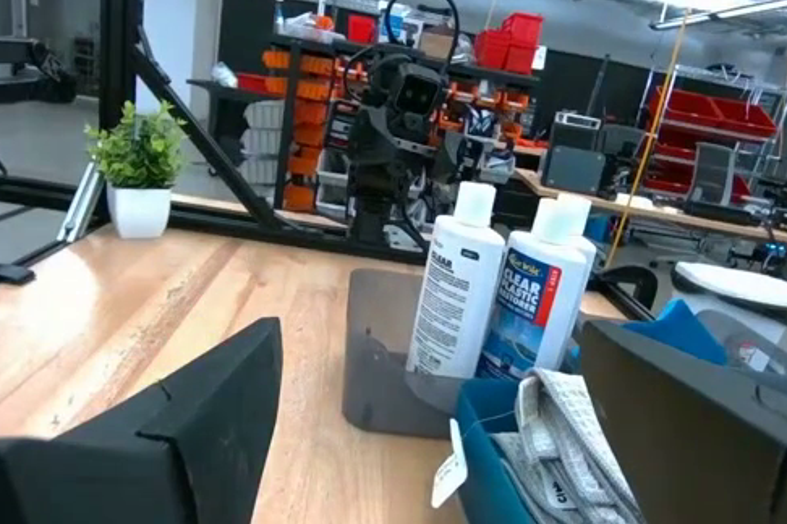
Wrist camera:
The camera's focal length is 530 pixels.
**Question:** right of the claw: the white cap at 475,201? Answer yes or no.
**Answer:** Yes

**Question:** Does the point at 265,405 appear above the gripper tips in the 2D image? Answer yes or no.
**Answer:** No.

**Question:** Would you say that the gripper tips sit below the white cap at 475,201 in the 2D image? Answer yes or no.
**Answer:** Yes.

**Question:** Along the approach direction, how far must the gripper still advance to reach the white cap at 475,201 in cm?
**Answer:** 27.1cm ahead.

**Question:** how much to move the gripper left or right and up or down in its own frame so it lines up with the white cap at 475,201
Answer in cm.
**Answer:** It's 5.0cm right and 4.2cm down.

